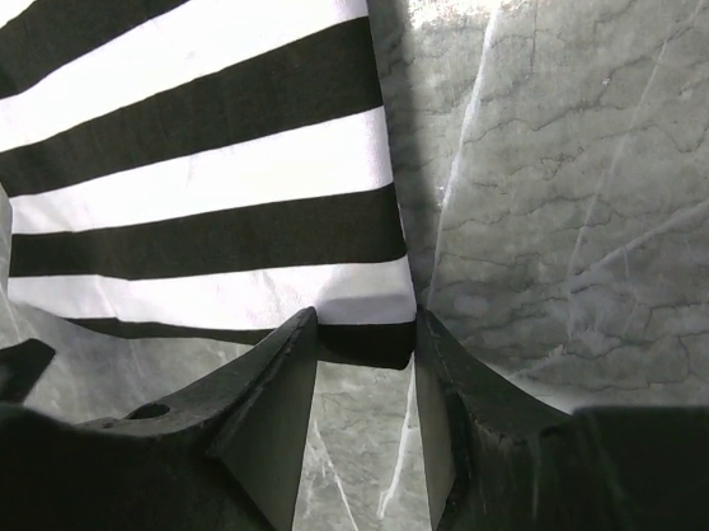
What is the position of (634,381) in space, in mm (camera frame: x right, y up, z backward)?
(70, -29, -121)

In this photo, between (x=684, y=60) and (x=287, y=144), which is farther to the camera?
(x=287, y=144)

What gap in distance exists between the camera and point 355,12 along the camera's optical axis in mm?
114

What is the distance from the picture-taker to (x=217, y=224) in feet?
0.54

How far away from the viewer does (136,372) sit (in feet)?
0.90

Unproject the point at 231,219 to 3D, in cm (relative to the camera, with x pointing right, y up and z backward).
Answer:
(-3.9, 1.5, -16.2)

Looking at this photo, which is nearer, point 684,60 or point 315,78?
point 684,60

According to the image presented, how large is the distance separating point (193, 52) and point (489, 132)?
8.8cm

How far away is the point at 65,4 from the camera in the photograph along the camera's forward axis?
0.547 ft

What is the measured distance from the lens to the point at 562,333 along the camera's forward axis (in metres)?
0.13

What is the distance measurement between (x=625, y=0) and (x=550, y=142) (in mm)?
30

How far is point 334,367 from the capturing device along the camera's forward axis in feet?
0.60

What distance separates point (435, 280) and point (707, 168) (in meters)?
0.07

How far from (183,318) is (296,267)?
0.06m

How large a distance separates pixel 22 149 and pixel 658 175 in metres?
0.24

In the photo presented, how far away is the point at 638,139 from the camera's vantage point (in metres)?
0.10

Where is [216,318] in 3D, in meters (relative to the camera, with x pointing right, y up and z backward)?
(-0.048, -0.019, -0.179)

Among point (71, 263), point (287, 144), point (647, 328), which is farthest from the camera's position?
point (71, 263)

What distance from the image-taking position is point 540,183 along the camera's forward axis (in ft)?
0.38

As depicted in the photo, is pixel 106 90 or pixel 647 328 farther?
pixel 106 90

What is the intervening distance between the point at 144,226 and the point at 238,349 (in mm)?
62

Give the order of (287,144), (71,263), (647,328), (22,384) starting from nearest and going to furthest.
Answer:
(647,328) → (287,144) → (71,263) → (22,384)

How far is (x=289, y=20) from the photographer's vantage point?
0.402 feet
